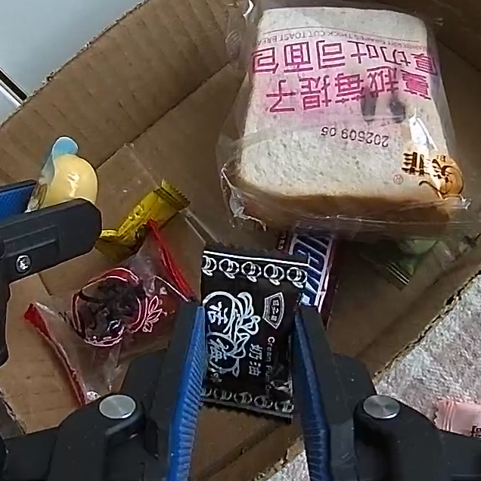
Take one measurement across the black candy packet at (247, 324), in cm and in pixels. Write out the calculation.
Actual span: about 4.2 cm
Edge pixels: (236, 409), (258, 254)
Span in pixels = sqrt((258 - 236)^2 + (409 - 254)^2) = 157 px
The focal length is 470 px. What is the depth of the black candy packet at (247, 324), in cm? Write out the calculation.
Distance = focal length * actual span / span in pixels = 470 * 4.2 / 157 = 12.6 cm
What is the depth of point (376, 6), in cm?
19.6
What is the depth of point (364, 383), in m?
0.086
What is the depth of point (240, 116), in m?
0.177
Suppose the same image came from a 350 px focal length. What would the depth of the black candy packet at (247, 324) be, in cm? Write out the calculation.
Distance = focal length * actual span / span in pixels = 350 * 4.2 / 157 = 9.4 cm
